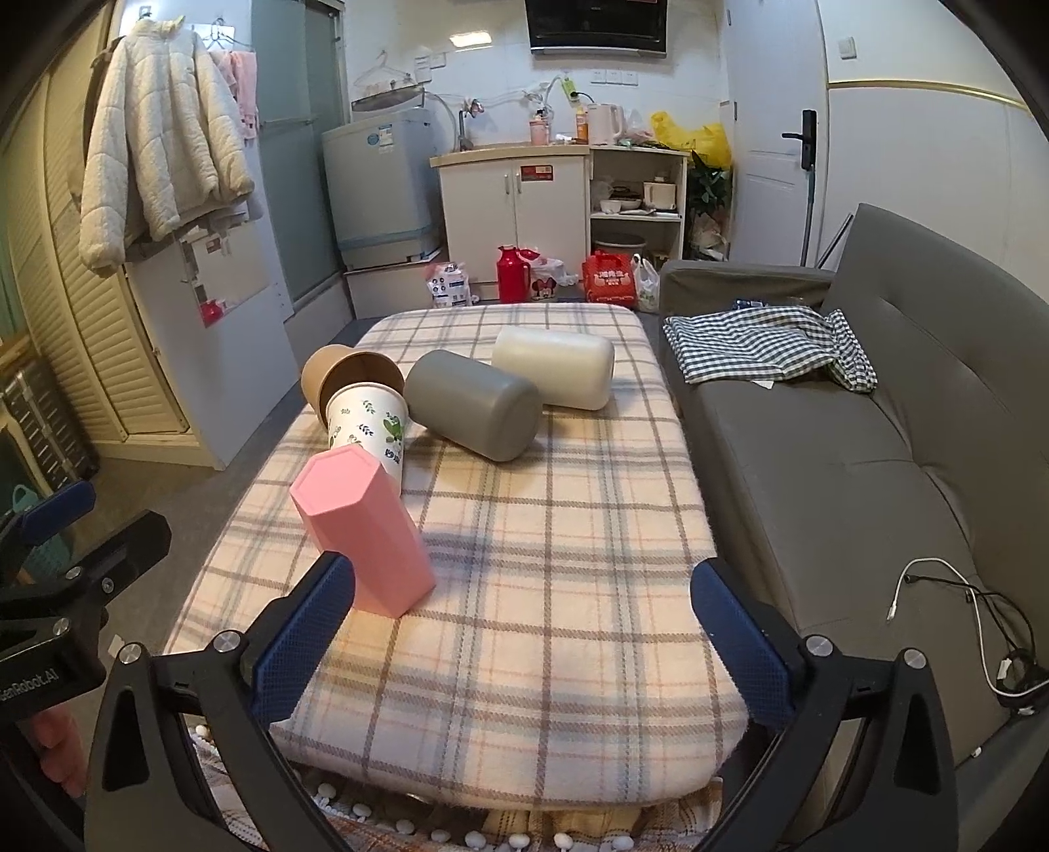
### For the pink hexagonal cup located at column 362, row 533 to be kept by the crop, which half of the frame should be trimmed off, left or right? Return JSON.
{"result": "right"}

### In normalised coordinates running from -1 at the left edge to +1 at the right edge, is the brown paper cup located at column 341, row 377's horizontal coordinate negative or positive? Return JSON.
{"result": "negative"}

### If a cloth is pulled across the picture starting from the right edge, which gets covered first: the cream cup located at column 553, row 364 or the pink hexagonal cup located at column 362, row 533? Return JSON.
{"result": "the cream cup"}

### Starting above the cream cup located at column 553, row 364, does the gripper need to move right in the image to reach the white leaf-print paper cup located at column 369, row 423? Return JSON.
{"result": "no"}

